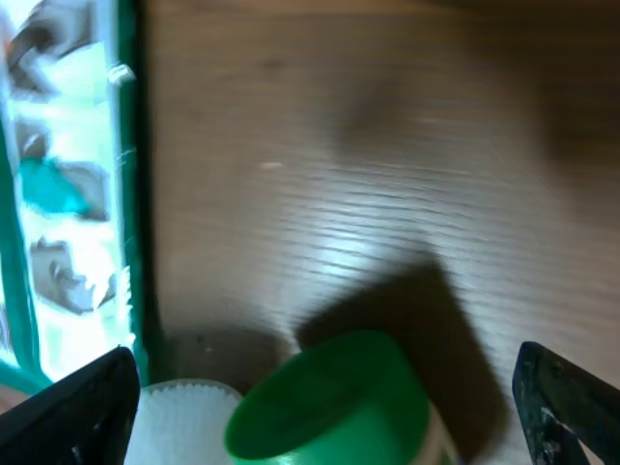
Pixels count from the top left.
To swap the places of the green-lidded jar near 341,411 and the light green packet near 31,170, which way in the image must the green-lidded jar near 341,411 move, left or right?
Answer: left
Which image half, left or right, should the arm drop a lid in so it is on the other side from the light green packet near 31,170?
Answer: right
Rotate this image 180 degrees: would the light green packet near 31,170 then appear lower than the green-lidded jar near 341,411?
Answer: yes
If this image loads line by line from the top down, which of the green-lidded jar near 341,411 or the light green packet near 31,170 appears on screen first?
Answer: the light green packet
